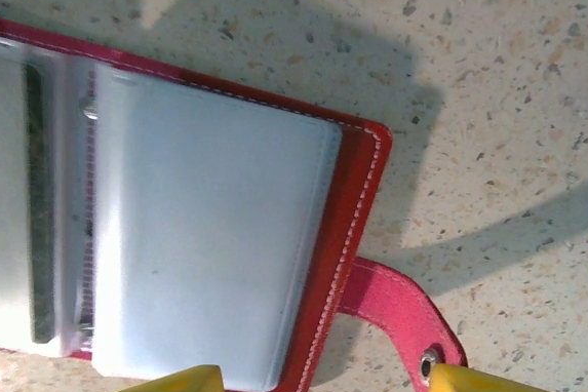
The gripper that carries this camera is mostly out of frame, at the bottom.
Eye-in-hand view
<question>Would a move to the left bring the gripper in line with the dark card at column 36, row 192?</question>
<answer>yes</answer>
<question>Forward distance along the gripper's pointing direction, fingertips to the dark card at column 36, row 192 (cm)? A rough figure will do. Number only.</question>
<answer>3</answer>
